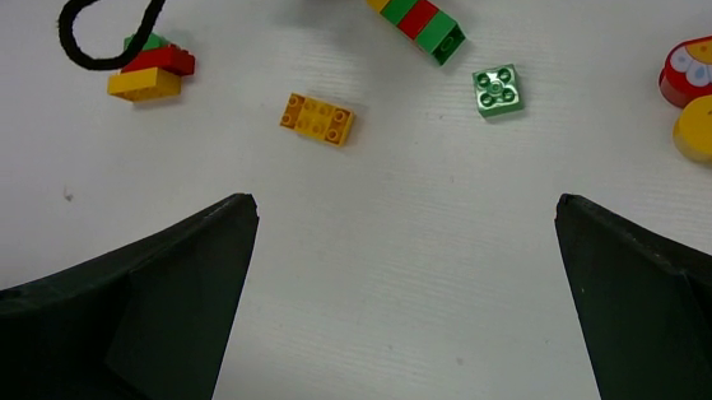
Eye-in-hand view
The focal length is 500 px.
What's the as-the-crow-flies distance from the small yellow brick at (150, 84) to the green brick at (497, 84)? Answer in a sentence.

The distance separating the small yellow brick at (150, 84) and the green brick at (497, 84) is roughly 328 millimetres.

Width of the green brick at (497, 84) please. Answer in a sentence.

The real width of the green brick at (497, 84) is roughly 31 millimetres.

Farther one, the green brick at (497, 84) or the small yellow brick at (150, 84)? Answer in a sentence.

Between the small yellow brick at (150, 84) and the green brick at (497, 84), the one that lies farther from the camera is the small yellow brick.

